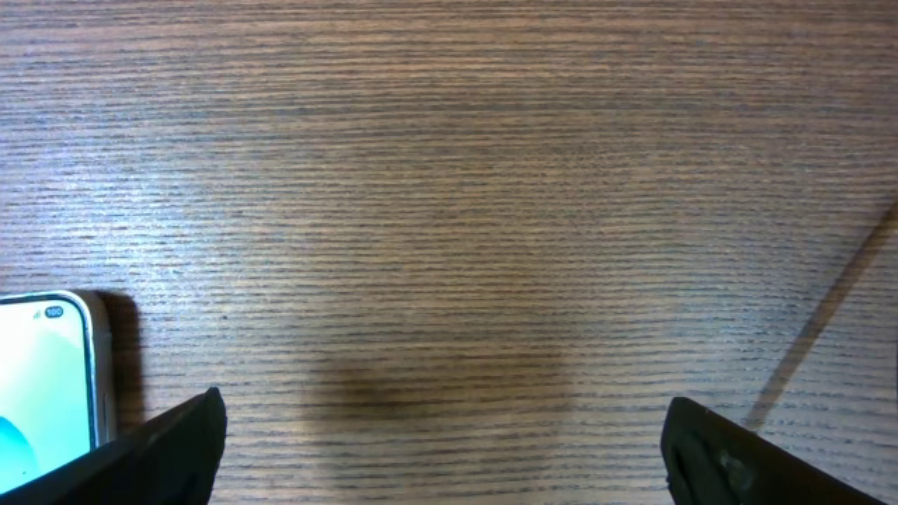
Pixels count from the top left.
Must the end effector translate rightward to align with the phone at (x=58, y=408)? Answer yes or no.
no

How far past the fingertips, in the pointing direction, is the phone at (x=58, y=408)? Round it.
0.01 m ahead.

